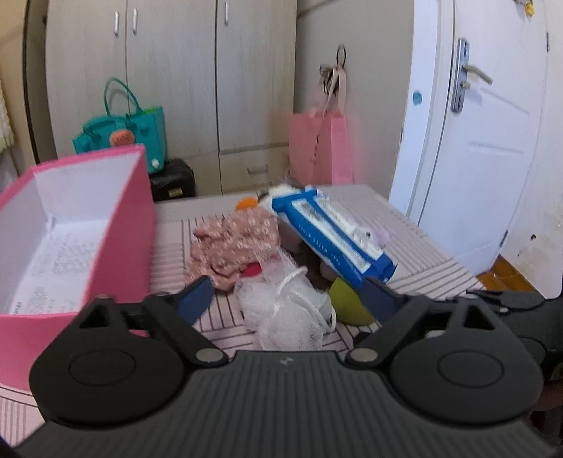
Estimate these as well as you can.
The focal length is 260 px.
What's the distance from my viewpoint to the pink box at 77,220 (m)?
0.316 m.
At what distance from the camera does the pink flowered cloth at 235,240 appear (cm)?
22.4 cm.
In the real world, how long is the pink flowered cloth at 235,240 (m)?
0.104 m.
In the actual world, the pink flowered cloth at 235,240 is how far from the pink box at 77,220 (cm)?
29.7 cm.
